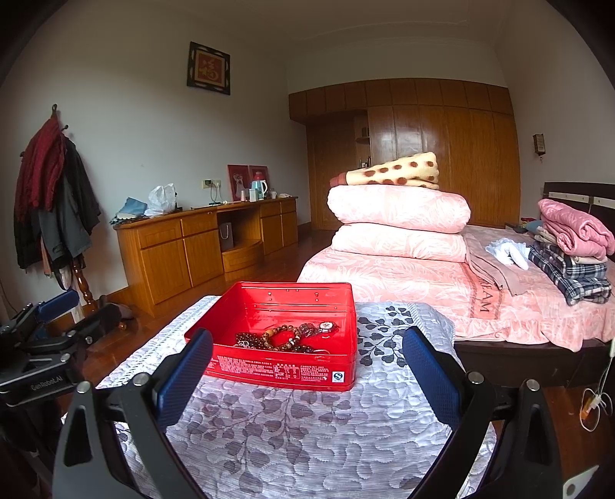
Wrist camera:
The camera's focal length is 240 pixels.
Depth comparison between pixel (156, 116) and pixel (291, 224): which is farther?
The more distant is pixel (291, 224).

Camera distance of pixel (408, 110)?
2.64 m.

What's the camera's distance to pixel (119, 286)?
Roughly 1.50 m.

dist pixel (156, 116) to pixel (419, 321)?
I'd say 2.46 m.

